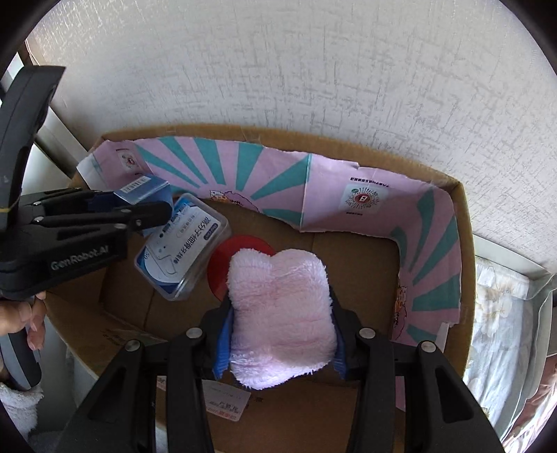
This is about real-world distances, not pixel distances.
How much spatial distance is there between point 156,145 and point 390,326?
0.254 meters

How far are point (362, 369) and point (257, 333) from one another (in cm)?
4.9

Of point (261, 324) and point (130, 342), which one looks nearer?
point (130, 342)

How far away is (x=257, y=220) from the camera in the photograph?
20.1cm

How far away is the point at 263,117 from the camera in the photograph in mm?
123

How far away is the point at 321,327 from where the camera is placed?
0.087 metres

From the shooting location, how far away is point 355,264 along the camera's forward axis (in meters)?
0.183

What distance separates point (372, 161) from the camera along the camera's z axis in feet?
0.373

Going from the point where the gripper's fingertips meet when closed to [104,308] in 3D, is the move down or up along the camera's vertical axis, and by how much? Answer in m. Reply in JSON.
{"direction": "down", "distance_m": 0.050}

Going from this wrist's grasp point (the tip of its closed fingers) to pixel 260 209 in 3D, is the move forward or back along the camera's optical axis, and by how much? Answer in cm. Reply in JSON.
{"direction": "forward", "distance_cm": 5.9}

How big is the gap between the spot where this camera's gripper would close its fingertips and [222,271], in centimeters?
4.5

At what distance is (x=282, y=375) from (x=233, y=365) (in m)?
0.023

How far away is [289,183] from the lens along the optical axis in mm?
148

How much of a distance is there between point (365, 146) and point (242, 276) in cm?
11.0

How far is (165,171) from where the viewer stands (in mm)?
166

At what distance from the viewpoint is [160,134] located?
13.5 centimetres

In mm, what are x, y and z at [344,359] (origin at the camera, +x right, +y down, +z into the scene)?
(23, 45, 66)

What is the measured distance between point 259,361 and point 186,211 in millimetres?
133

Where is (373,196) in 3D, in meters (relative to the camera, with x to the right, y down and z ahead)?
(0.065, -0.029, 0.138)

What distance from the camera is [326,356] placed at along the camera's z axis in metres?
0.083

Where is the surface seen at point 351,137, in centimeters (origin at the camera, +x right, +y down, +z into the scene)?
(4.5, -6.4, 12.0)

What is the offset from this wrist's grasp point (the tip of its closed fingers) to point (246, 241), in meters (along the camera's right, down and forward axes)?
(-0.026, -0.033, 0.022)

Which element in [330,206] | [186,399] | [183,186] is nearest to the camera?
[186,399]

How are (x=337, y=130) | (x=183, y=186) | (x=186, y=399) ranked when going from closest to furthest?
(x=186, y=399)
(x=337, y=130)
(x=183, y=186)

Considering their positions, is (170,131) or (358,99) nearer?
(358,99)

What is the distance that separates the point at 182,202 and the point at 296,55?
0.146m
